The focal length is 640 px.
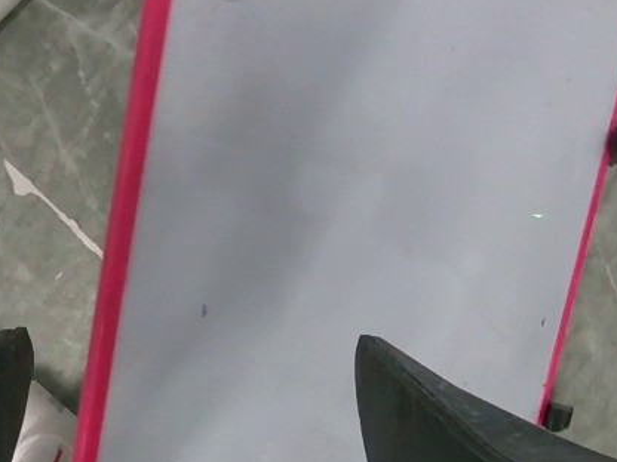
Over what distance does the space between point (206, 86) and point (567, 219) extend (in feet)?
0.766

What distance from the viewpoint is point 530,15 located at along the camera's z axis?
287mm

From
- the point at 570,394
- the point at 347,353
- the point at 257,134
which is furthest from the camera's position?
the point at 570,394

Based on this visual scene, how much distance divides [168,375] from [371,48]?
126mm

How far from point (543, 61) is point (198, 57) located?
0.184 meters

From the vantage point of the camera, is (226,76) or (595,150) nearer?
(226,76)

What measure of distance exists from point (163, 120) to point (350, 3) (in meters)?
0.078

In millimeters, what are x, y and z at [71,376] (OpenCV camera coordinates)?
(-131, 81, 337)

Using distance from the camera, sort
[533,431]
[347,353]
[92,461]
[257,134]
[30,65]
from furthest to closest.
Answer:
[30,65], [347,353], [257,134], [92,461], [533,431]

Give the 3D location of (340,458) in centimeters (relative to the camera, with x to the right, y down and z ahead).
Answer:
(1.2, 8.8, 24.7)

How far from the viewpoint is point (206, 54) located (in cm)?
17.6

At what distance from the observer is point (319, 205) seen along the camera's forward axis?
21.6 cm

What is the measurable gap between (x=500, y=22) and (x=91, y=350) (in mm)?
206

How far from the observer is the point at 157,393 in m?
0.183

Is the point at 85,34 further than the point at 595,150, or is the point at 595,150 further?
the point at 595,150

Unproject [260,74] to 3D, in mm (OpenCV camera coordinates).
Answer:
(-15, -45, 190)

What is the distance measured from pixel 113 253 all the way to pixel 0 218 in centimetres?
19.6

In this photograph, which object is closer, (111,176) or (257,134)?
(257,134)

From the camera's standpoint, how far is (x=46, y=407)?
0.308 metres

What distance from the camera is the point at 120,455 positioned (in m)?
0.178

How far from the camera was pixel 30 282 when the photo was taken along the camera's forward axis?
330 mm

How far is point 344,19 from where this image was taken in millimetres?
211

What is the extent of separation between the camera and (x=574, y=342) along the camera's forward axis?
397mm
